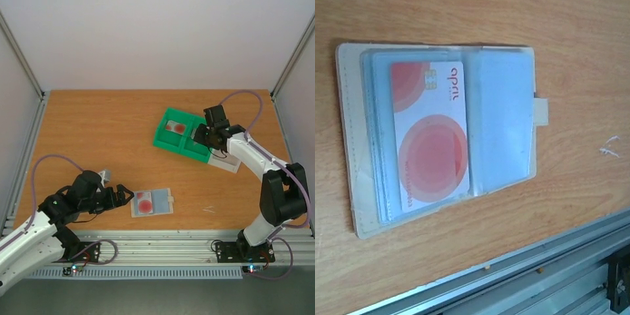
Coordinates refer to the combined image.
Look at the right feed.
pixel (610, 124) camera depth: 38 centimetres
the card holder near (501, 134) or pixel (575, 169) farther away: pixel (575, 169)
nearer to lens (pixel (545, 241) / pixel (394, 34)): pixel (394, 34)
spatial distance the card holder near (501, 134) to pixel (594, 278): 23 centimetres
